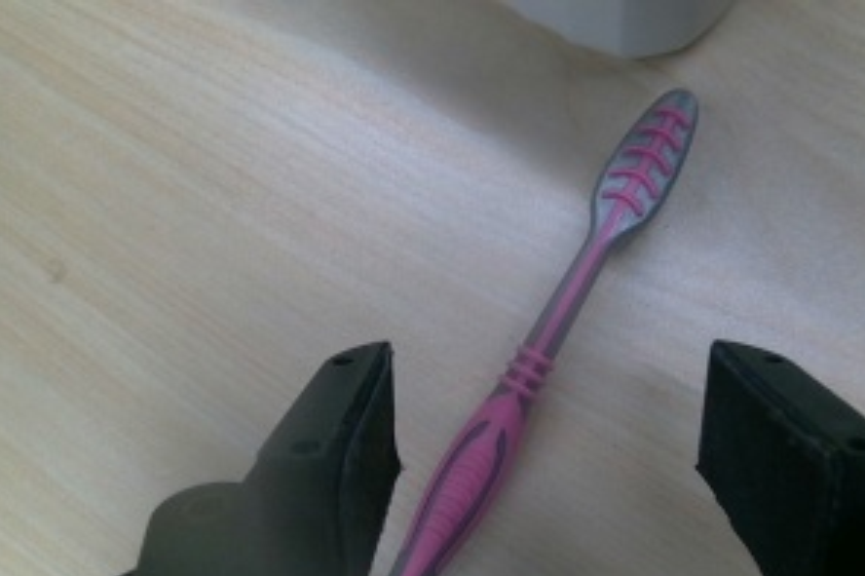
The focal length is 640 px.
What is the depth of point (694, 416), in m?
0.132
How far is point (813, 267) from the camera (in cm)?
13.0
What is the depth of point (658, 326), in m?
0.134
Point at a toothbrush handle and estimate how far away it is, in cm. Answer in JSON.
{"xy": [474, 466], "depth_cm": 12.6}
